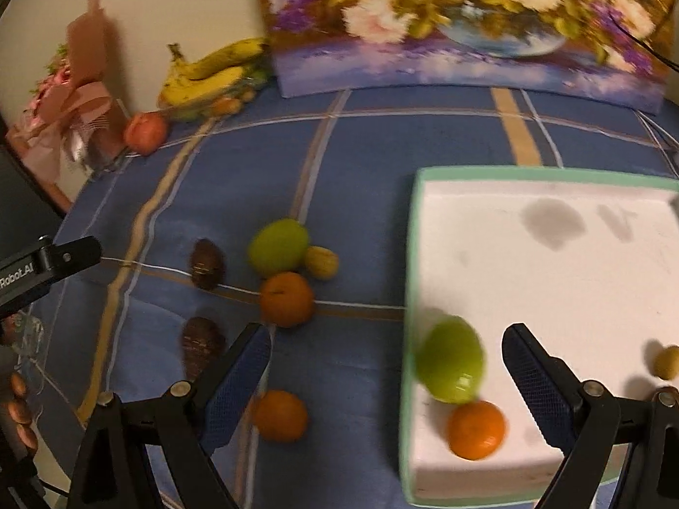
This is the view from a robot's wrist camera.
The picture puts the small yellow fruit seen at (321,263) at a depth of 212 mm.
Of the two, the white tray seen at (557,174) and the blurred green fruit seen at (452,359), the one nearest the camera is the blurred green fruit.
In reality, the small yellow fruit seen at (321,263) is 26 mm wide.
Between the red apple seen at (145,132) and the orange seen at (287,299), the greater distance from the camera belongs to the red apple.
